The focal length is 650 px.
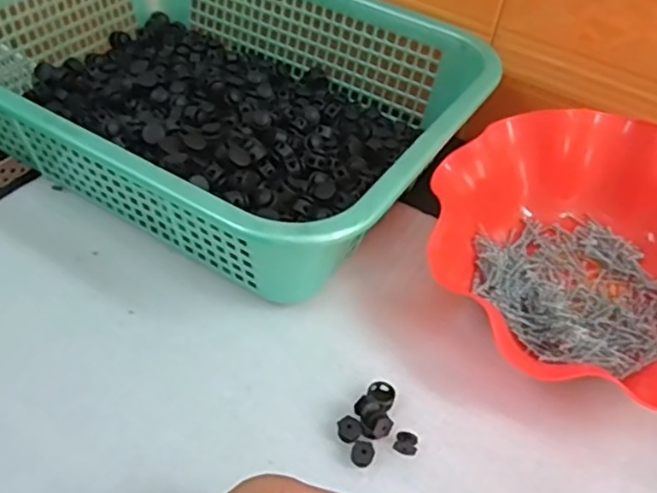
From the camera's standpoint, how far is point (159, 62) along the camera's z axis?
0.617 m

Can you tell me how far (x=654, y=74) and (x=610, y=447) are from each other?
0.282 metres

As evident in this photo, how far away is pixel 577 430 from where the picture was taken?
1.323 ft

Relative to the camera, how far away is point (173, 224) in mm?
434

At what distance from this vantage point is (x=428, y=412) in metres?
0.405

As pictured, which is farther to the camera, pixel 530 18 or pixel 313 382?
pixel 530 18

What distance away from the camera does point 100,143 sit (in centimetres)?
40.6

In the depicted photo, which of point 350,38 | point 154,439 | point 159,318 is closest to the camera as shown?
point 154,439

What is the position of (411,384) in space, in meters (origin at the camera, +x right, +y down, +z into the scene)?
(0.053, 0.089, 0.420)

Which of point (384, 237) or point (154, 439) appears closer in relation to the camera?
point (154, 439)

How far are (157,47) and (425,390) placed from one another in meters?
0.431

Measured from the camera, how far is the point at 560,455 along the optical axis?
391mm

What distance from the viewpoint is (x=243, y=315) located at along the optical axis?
445 mm

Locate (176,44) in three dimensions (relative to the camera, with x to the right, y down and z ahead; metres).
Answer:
(-0.151, -0.199, 0.645)

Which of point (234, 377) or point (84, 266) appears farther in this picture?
point (84, 266)

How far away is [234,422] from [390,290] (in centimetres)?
14.9

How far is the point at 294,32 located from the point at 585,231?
12.86 inches

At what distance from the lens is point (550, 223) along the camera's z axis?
506 mm

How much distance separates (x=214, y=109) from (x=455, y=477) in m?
0.341

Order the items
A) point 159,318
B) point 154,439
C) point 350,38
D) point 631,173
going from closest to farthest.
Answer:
point 154,439 < point 159,318 < point 631,173 < point 350,38

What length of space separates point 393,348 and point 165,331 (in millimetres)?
152

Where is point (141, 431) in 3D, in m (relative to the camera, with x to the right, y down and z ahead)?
(-0.109, 0.108, 0.378)

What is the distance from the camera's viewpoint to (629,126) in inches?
19.03
